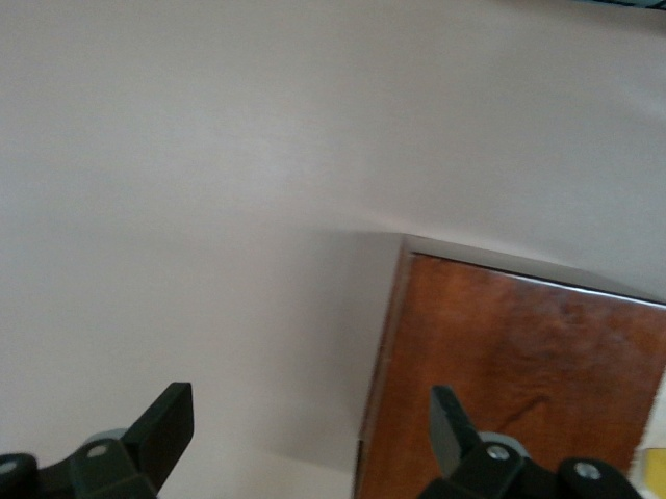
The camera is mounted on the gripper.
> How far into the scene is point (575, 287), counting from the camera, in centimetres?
Roughly 37.8 cm.
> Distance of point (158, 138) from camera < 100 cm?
yes
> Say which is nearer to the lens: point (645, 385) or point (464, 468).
Point (464, 468) is closer to the camera.
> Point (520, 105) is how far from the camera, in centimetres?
Roughly 55.3 cm.
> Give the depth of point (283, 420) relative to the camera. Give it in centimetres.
It's 66.5 cm away.
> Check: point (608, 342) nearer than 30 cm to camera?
no
